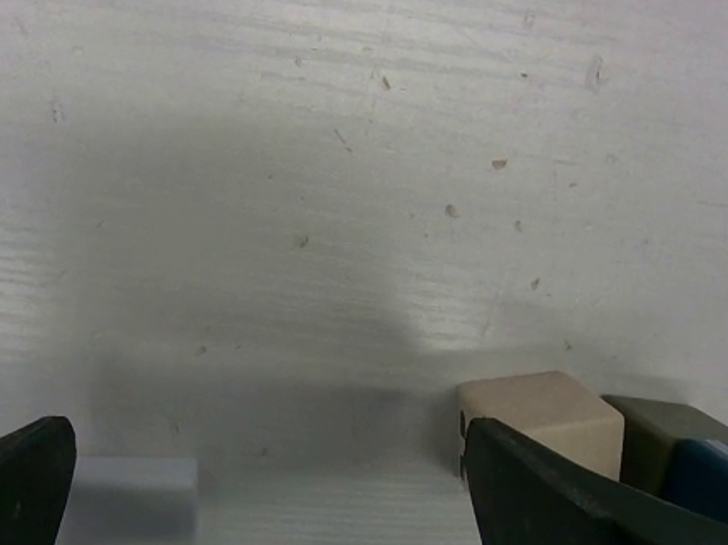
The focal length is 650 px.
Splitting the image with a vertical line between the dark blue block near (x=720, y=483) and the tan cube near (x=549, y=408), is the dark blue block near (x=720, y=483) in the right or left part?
Right
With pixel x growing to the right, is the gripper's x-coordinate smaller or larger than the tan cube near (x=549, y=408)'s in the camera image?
Smaller
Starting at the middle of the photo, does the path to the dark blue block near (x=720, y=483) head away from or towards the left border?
Away from
